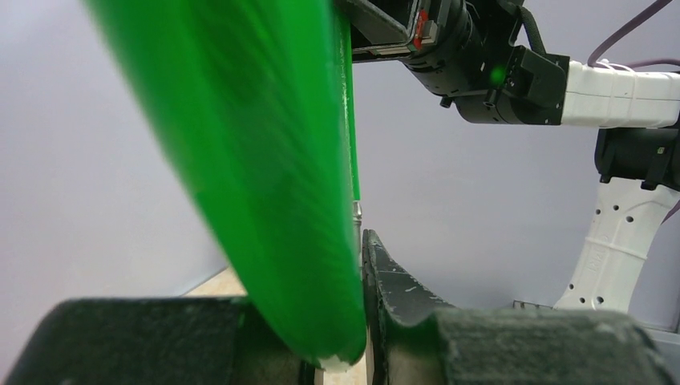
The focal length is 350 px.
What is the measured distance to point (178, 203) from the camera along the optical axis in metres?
0.796

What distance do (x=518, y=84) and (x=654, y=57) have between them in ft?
1.798

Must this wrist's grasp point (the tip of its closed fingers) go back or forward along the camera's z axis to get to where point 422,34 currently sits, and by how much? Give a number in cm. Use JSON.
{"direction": "forward", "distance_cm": 3.3}

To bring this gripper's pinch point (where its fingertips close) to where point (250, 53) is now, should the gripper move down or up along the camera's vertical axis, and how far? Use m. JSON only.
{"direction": "up", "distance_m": 0.038}

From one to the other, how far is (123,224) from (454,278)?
2.334 feet

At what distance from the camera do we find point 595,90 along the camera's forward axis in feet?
1.011

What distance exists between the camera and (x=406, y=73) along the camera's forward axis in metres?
0.734

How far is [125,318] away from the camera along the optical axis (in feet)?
0.108

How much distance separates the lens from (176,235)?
2.615 feet

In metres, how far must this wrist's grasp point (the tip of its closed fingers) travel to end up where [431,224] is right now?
0.675

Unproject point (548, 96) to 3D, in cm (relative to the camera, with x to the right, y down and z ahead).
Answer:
(16.2, -7.7, 27.5)

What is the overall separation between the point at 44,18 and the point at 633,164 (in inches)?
32.33

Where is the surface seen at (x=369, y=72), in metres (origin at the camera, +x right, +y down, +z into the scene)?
(0.052, -0.264, 0.762)

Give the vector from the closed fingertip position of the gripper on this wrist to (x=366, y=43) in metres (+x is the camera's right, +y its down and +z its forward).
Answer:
(0.011, -0.099, 0.036)

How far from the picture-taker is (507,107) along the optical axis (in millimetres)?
274

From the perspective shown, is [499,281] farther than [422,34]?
Yes

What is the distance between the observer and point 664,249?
0.670 meters

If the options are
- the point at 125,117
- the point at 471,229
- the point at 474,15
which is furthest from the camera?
the point at 471,229

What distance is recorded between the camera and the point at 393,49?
185 millimetres

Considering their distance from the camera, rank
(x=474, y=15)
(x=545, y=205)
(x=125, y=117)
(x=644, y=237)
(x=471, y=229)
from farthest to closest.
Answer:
(x=471, y=229), (x=545, y=205), (x=125, y=117), (x=644, y=237), (x=474, y=15)

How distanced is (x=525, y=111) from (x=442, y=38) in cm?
10.5

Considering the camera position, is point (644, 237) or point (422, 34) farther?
point (644, 237)

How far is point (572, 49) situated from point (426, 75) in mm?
549

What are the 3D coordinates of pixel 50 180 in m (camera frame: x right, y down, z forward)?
(-0.469, -0.020, 0.545)

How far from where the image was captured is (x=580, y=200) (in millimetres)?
680

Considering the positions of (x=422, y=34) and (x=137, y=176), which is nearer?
(x=422, y=34)

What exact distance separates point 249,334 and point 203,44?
0.118 feet
